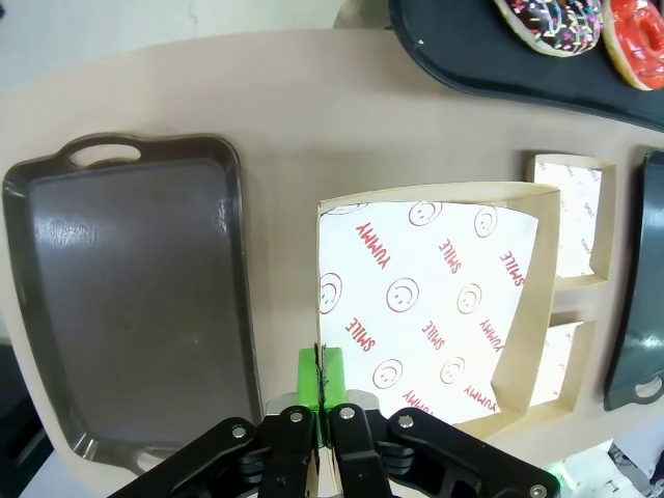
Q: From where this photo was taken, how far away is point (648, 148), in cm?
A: 36.7 centimeters
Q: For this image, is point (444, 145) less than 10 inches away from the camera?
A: no
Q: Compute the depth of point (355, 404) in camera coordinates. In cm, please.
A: 10.7 centimeters
